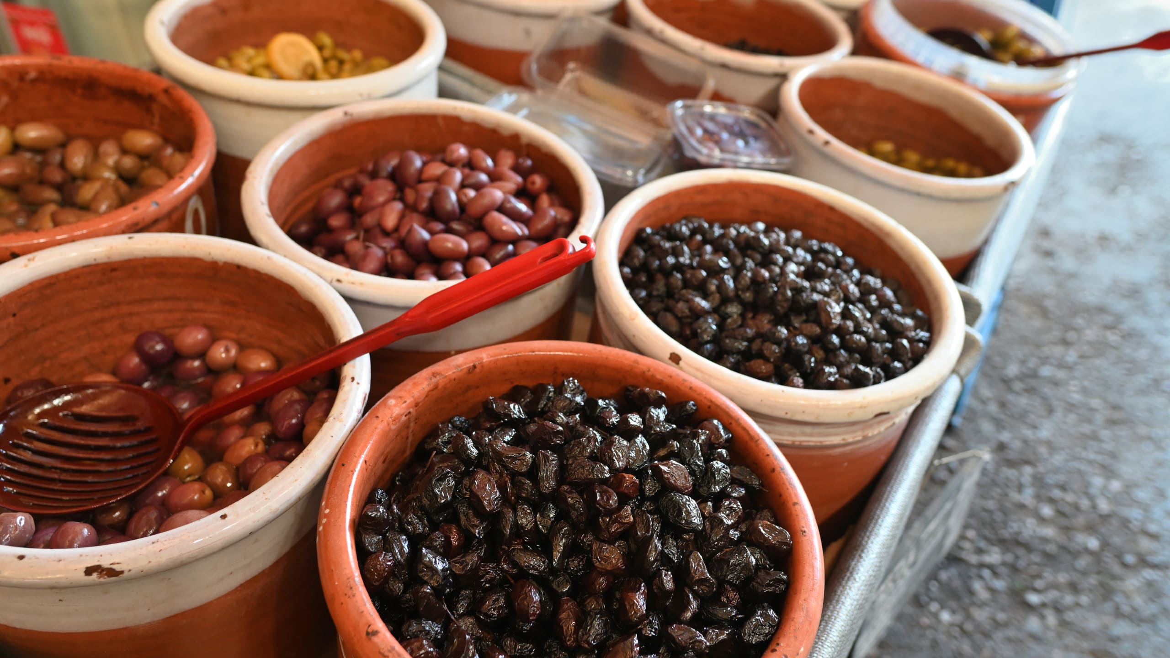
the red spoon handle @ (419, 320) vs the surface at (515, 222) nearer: red spoon handle @ (419, 320)
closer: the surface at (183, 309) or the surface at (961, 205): surface at (183, 309)
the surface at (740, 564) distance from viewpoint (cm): 48.7
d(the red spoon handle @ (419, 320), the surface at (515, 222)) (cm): 16.4
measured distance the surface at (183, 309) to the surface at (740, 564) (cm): 38.2
